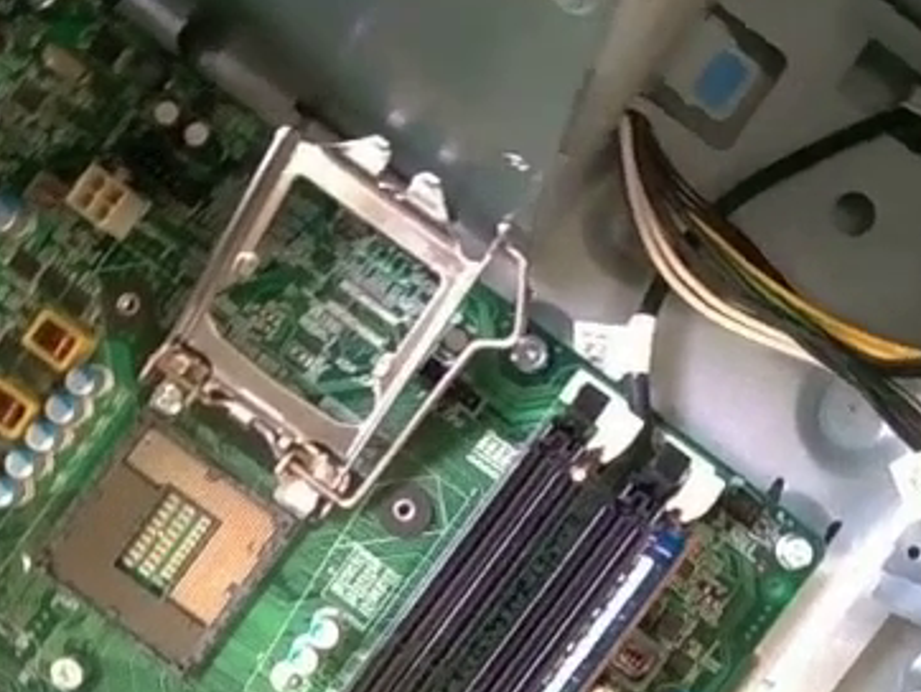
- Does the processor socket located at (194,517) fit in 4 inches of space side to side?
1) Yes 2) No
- 1
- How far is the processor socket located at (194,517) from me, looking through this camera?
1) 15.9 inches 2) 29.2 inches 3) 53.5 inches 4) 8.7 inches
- 4
